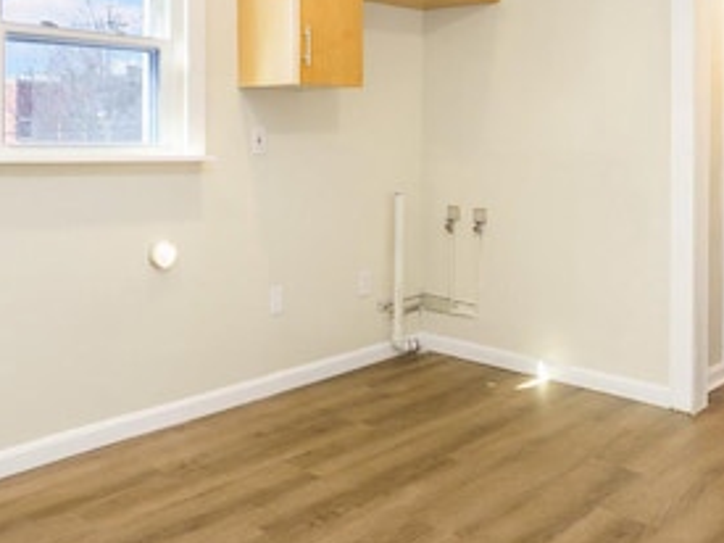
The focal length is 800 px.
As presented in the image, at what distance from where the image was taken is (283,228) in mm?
3795

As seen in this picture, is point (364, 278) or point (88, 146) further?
point (364, 278)

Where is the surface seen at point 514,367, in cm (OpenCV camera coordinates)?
(77, 48, 437)

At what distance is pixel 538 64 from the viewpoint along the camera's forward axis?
4.09m

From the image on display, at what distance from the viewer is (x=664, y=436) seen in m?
3.54

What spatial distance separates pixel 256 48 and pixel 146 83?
0.51 meters

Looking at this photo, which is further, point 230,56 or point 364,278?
point 364,278

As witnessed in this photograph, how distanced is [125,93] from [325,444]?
5.31 ft

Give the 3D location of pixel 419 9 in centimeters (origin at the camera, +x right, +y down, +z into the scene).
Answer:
(31, -146, 437)

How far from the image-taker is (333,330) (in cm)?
415

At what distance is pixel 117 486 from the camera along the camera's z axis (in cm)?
281

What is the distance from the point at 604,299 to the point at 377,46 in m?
1.70

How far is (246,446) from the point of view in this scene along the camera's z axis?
3.20 meters

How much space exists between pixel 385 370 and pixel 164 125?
70.0 inches

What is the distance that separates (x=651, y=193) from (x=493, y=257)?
0.90 metres

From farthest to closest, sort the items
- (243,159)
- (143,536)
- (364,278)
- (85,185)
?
(364,278), (243,159), (85,185), (143,536)

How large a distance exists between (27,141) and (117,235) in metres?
0.51

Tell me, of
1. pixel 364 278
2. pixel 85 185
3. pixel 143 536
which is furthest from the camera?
pixel 364 278

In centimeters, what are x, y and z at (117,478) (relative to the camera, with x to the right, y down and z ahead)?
(-88, 72, 287)

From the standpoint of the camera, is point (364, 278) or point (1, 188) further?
point (364, 278)

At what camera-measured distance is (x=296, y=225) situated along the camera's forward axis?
152 inches

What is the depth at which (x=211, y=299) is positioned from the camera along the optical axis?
350 centimetres

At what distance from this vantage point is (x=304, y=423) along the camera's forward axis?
3.49 meters
